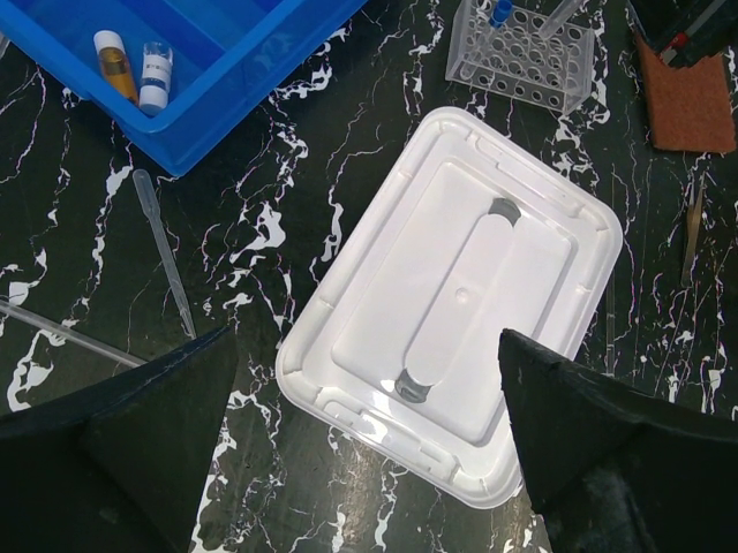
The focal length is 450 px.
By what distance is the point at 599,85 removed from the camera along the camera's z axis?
0.466 metres

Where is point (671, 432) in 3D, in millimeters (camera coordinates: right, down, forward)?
(45, 23, 66)

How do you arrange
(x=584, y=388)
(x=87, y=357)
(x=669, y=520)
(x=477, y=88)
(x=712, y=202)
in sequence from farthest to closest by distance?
(x=712, y=202) → (x=477, y=88) → (x=87, y=357) → (x=584, y=388) → (x=669, y=520)

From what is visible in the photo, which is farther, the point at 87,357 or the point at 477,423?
the point at 477,423

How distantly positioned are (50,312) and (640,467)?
14.96 inches

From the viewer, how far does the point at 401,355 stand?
0.371 m

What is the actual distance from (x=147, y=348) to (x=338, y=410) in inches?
5.99

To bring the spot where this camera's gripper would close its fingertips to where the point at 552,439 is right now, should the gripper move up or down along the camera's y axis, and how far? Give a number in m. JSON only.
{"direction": "down", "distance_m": 0.018}

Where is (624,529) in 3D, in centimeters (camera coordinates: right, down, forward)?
(4.3, 4.2, 7.6)

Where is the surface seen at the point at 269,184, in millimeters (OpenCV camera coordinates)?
(-85, -81, 378)

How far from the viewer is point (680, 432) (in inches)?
2.60

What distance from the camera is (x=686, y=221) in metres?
0.456

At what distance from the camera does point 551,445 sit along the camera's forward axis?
0.105 meters

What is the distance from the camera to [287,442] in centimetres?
34.5

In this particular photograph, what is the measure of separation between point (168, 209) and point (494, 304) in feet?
0.929

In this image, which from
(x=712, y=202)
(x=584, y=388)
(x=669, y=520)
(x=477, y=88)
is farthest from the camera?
(x=712, y=202)

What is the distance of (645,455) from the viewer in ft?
0.229

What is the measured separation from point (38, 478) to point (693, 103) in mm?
607

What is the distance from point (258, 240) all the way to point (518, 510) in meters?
0.310

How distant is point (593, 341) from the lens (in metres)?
0.411

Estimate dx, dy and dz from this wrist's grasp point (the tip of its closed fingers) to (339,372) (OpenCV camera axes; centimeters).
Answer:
(-2.2, 5.3, 20.3)

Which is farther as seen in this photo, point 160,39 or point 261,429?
point 160,39

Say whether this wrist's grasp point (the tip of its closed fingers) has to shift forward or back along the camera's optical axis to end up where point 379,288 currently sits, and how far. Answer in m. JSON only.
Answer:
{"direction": "forward", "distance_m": 0.227}

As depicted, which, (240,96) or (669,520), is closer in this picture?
(669,520)

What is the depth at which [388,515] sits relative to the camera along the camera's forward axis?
0.350 metres

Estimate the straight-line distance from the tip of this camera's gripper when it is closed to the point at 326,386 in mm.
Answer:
211

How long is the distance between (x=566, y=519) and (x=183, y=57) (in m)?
0.416
